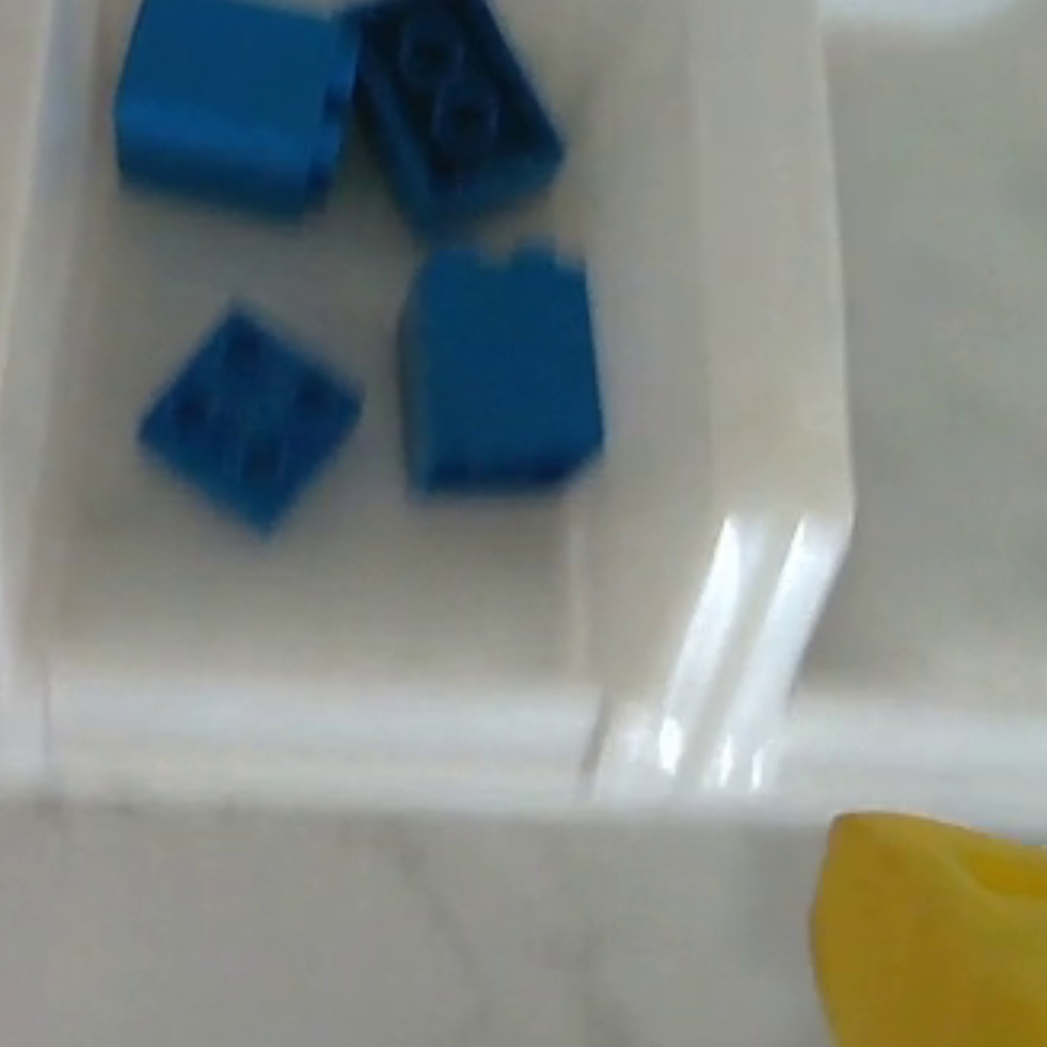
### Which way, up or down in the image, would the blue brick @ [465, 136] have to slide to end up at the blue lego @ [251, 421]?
down

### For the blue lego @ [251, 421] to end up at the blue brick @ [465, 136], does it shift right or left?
right

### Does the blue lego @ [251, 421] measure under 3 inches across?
yes

